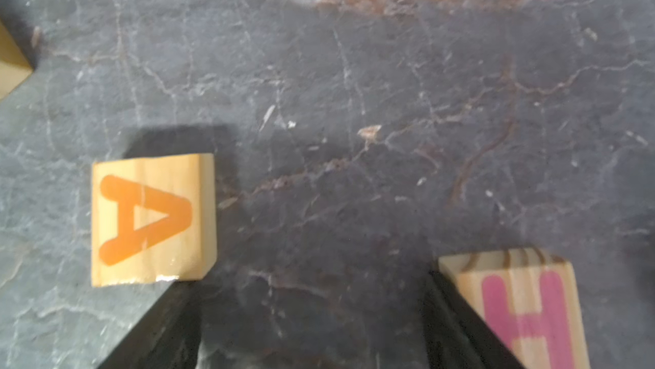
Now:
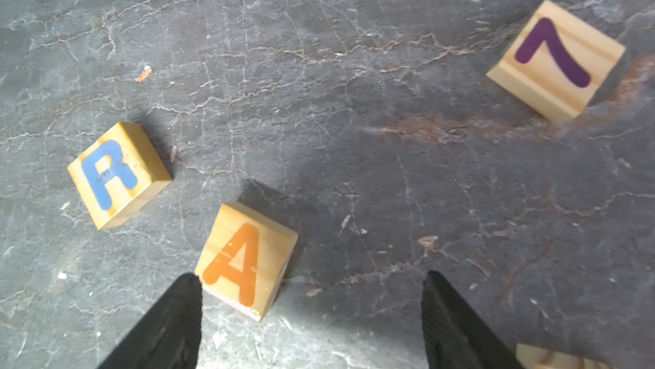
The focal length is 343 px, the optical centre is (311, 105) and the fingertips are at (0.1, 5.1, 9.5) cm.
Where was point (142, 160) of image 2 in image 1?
out of view
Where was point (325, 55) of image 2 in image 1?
out of view
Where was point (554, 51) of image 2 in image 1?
out of view
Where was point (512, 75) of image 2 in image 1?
out of view
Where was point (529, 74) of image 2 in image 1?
out of view
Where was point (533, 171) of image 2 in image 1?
[492, 45]
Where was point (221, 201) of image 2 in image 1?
[103, 96]
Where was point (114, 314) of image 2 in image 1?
out of view
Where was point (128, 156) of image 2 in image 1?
out of view
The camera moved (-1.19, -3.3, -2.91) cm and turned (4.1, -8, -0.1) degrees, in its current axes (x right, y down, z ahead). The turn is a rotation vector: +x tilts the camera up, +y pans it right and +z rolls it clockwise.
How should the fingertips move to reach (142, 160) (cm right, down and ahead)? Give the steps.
Match in image 1: out of view, so can't triangulate
Estimated depth ≈ 14.2 cm
Right of the camera ≈ -7.0 cm
Down from the camera ≈ 2.1 cm
Offset = (right, down, depth) - fingertips = (-7.0, 2.1, 14.2) - (0.1, 5.1, 9.5) = (-7.1, -3.0, 4.7) cm
Would the fingertips close on that exact spot? no
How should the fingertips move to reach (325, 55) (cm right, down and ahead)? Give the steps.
Match in image 1: out of view, so can't triangulate
Estimated depth ≈ 15.1 cm
Right of the camera = (x - centre x) · depth / focal length = (325 - 311) · 15.1 / 343 = 0.6 cm
Down from the camera = (y - centre y) · depth / focal length = (55 - 105) · 15.1 / 343 = -2.2 cm
Offset = (right, down, depth) - fingertips = (0.6, -2.2, 15.1) - (0.1, 5.1, 9.5) = (0.5, -7.3, 5.6) cm
Would the fingertips close on that exact spot? no
